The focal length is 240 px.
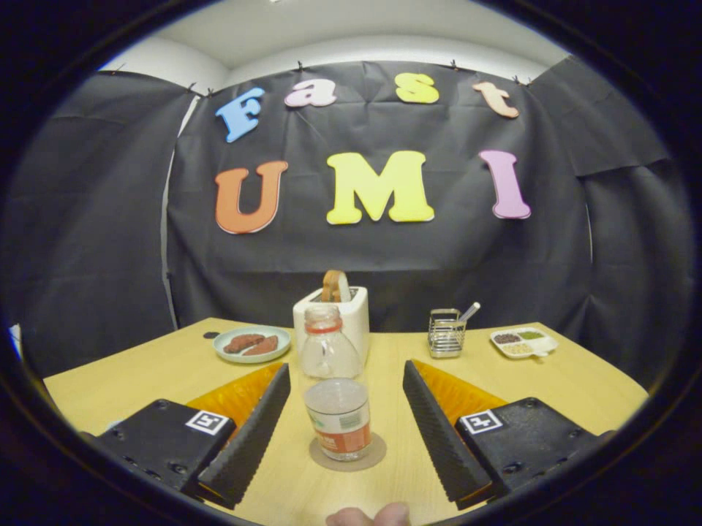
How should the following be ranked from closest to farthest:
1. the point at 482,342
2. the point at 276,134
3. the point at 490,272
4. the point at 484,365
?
1. the point at 484,365
2. the point at 482,342
3. the point at 490,272
4. the point at 276,134

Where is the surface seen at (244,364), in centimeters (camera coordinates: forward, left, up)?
(43.9, 23.0, -25.2)

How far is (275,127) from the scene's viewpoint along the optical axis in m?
0.85

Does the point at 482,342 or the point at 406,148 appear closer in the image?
the point at 482,342

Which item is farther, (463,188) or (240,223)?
(240,223)

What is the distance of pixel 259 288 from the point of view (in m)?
0.81

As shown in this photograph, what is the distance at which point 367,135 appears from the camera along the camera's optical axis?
760mm

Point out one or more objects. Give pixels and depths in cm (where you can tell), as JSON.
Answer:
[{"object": "round brown coaster", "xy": [376, 453]}, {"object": "clear plastic bottle", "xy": [336, 394]}, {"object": "wire basket", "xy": [447, 332]}, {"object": "small divided tray", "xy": [523, 342], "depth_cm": 41.6}, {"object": "white toaster", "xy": [355, 320], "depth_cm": 42.3}, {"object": "wooden table", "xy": [112, 379]}]

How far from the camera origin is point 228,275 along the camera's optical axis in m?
0.84

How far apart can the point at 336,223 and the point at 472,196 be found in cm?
45.6

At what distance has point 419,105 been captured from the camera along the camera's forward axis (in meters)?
0.73

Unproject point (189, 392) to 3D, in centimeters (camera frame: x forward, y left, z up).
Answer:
(31.0, 30.8, -27.9)

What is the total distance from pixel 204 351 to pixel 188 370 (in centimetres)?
10.3

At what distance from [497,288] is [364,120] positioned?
2.750 ft

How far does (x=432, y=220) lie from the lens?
2.302 ft

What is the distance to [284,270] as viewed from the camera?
0.79m

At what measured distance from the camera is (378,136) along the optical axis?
75.4cm

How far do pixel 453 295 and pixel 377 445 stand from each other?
0.56 meters
